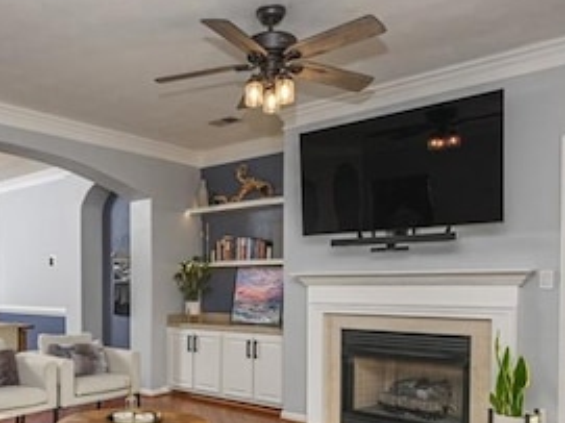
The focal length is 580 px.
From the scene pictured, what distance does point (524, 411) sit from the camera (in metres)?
4.04

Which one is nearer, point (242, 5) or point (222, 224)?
point (242, 5)

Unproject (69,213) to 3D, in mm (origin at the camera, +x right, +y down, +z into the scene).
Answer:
(-2773, 15, 7179)

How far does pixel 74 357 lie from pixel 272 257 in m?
2.34

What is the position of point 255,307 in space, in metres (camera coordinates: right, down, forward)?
(-0.30, 0.99, 5.87)

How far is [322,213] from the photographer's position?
15.7ft

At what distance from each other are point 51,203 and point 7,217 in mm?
1130

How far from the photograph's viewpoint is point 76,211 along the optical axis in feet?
23.3

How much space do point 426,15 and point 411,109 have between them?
1.02 meters

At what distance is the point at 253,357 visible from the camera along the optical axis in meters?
5.45

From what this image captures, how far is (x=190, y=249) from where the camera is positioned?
638 cm

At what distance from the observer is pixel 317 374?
4.76 m

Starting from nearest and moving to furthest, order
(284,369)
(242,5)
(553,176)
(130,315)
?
(242,5) → (553,176) → (284,369) → (130,315)

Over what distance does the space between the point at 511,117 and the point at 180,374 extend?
3787 millimetres

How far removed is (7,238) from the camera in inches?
314

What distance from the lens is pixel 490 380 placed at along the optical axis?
417 cm

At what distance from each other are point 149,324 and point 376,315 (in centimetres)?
244

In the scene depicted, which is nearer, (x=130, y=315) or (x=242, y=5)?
(x=242, y=5)

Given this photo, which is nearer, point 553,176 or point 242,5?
point 242,5

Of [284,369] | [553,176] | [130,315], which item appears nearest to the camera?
[553,176]

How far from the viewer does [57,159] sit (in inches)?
196

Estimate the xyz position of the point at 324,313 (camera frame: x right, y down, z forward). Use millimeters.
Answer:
(312, 852, 4807)

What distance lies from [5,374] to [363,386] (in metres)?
2.83
